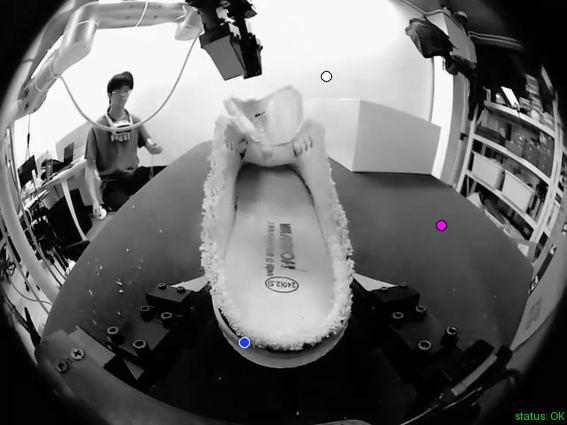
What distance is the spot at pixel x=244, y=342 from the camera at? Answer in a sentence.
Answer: The range from the camera to the spot at pixel x=244, y=342 is 0.064 m.
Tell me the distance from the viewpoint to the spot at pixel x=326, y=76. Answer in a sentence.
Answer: The range from the camera to the spot at pixel x=326, y=76 is 1.131 m.
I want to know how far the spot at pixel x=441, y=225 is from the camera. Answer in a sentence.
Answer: The spot at pixel x=441, y=225 is at a depth of 0.190 m.
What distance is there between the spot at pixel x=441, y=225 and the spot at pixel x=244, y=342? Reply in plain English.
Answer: Straight-line distance, the spot at pixel x=441, y=225 to the spot at pixel x=244, y=342: 0.267 m.
